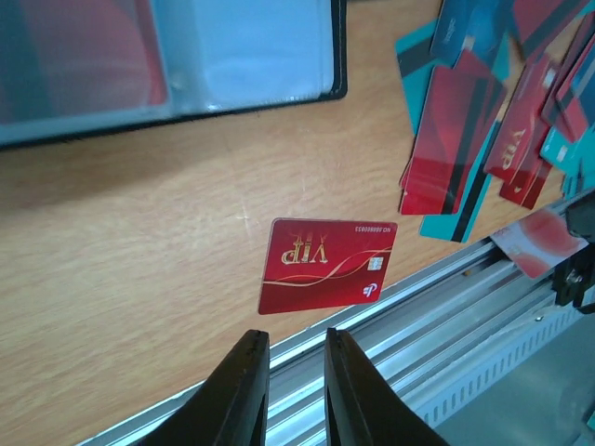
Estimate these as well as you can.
If I'm looking through this camera, how far away is the spot at (493, 257)?
30.5 centimeters
depth from camera for the spot at (360, 58)
17.4 centimeters
Answer this for the image: the spot at (19, 164) closer to the camera than the spot at (430, 153)?
yes
Based on this photo, what's the distance between the spot at (216, 232) and the spot at (493, 257)?
24.8 centimeters
Work out how far the spot at (305, 274) is from the camera's viewpoint.
20.0 centimeters
For this image, is the spot at (142, 268) less than 8 centimeters away from the camera?
no
The spot at (216, 232) is how far from the camera?
16.7 centimeters
